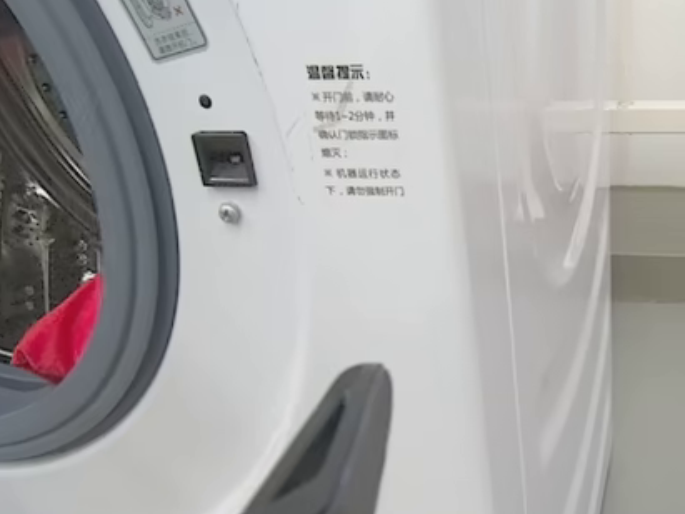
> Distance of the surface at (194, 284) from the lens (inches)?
Approximately 14.6 inches.
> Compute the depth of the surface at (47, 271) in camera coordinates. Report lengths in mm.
Looks like 742 millimetres.
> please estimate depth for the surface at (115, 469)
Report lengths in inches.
About 17.5 inches.
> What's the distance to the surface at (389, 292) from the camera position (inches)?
I'd estimate 12.3 inches.
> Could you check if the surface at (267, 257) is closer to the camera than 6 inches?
no
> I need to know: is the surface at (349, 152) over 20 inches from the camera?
no
